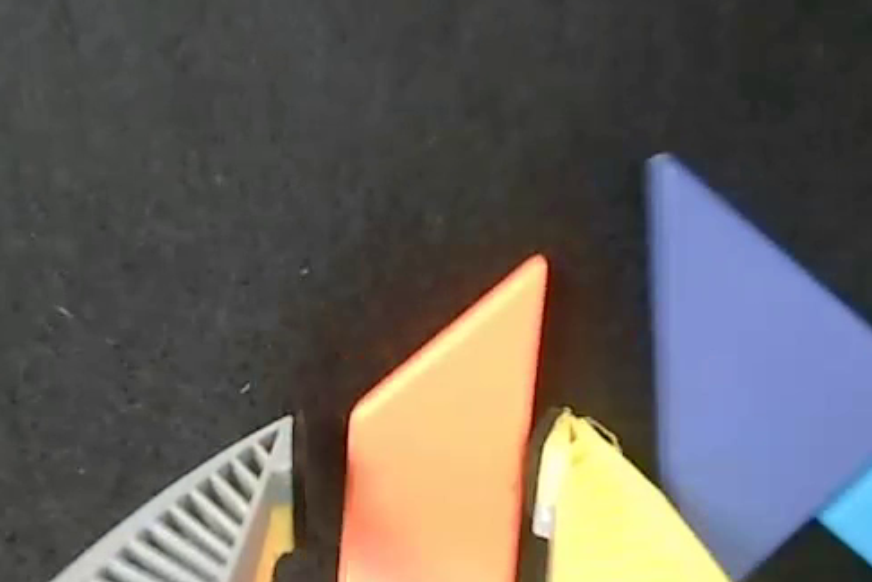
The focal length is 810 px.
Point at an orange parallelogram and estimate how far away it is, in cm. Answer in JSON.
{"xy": [438, 437], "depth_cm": 11.5}
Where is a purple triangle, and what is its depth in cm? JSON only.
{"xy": [781, 394], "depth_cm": 11.0}
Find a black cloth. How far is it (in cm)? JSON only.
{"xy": [151, 173], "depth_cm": 11.6}
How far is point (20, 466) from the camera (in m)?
0.122
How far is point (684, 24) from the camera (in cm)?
10.5
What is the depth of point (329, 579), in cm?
12.7
